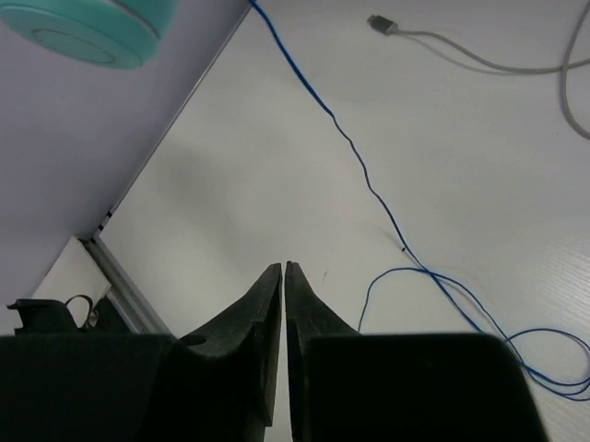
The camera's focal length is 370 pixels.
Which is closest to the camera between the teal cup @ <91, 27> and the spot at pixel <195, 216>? the teal cup @ <91, 27>
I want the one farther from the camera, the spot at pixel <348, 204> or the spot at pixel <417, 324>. the spot at pixel <348, 204>
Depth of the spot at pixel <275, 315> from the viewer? approx. 3.6 inches
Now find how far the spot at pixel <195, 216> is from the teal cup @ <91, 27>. approx. 15.8 inches
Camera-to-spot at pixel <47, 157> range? approx. 24.0 inches
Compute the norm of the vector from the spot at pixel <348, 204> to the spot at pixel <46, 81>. approx. 20.2 inches
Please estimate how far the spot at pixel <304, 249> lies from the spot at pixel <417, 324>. approx. 6.0 inches
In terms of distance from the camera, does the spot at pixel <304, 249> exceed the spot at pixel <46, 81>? no
